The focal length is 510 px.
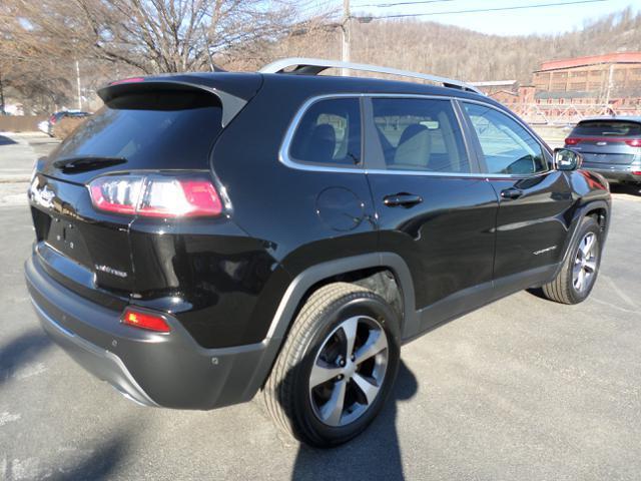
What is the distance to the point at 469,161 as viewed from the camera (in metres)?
3.19

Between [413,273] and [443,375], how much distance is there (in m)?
0.89

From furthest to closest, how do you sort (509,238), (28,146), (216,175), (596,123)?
(28,146) → (596,123) → (509,238) → (216,175)

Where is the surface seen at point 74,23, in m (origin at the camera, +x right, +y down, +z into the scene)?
(-6.45, -5.69, 13.33)

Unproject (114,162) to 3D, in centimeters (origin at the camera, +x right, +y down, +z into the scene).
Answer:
(-89, -33, 219)

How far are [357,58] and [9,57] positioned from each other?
2009 centimetres

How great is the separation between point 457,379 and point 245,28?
12.6 metres

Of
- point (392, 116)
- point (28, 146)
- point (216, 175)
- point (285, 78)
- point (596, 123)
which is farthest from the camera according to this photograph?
point (28, 146)

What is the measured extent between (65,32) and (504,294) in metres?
13.8

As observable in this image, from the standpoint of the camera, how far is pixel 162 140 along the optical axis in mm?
2137

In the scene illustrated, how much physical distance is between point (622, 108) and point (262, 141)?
59301 mm

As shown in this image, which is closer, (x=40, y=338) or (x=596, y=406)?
(x=596, y=406)

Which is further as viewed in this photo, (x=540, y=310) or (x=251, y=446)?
(x=540, y=310)

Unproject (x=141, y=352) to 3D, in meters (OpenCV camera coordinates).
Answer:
(-0.70, 0.44, 1.99)

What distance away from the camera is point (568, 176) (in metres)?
4.14

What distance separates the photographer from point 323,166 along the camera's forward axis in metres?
2.37

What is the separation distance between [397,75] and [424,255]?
1.16 m

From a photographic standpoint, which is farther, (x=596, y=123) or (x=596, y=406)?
(x=596, y=123)

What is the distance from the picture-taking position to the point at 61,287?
7.88ft

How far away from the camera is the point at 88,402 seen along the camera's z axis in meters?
2.86

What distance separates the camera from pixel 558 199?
155 inches

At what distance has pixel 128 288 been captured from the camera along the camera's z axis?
204cm

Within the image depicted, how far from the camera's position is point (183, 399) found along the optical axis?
211cm
